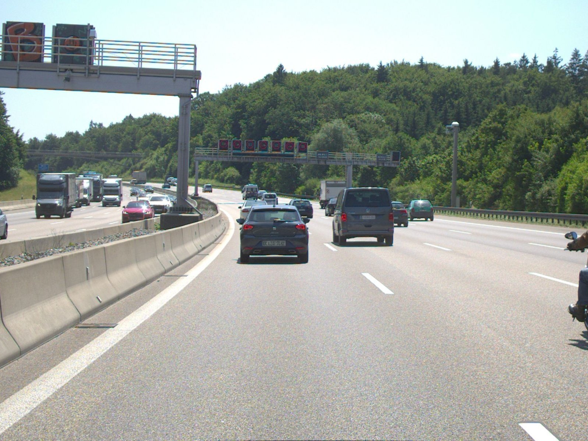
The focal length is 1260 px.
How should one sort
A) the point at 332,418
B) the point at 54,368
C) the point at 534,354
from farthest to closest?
the point at 534,354 → the point at 54,368 → the point at 332,418

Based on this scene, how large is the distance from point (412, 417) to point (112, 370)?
3415 mm

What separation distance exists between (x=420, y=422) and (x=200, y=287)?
13350mm

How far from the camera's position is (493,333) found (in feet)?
47.8

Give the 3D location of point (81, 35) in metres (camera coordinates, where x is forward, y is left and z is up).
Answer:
(48.47, 8.15, 7.08)

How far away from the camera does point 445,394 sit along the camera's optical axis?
9952mm

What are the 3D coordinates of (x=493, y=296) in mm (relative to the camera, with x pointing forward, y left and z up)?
(19975, -3163, -1195)

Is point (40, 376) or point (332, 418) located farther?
point (40, 376)

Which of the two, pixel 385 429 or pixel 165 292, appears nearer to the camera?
pixel 385 429

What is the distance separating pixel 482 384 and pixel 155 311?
7.64 m

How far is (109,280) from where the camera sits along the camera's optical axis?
59.4ft

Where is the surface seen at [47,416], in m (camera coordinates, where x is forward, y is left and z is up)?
(8.94, 1.74, -1.37)

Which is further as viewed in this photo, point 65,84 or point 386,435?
point 65,84

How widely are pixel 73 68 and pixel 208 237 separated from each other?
12495mm

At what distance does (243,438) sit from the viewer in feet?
26.5

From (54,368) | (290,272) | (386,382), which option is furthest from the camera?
(290,272)

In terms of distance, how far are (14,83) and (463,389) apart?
39683 mm

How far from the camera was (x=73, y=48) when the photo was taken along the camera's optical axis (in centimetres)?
4807

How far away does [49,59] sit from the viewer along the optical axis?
48.0m

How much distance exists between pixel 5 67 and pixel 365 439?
136ft

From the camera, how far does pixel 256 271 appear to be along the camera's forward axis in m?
26.6

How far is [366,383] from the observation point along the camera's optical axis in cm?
1049

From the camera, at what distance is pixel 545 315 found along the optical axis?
1681 centimetres
